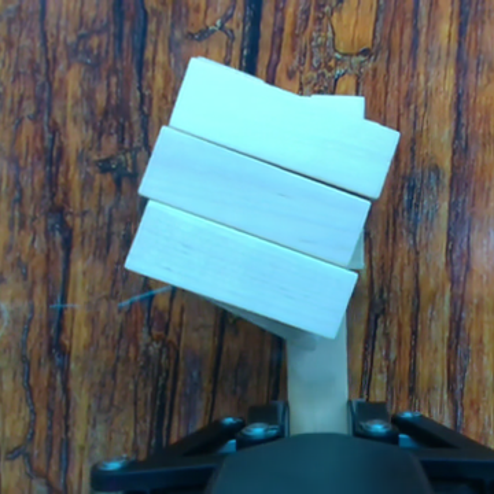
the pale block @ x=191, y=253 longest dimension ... 76mm
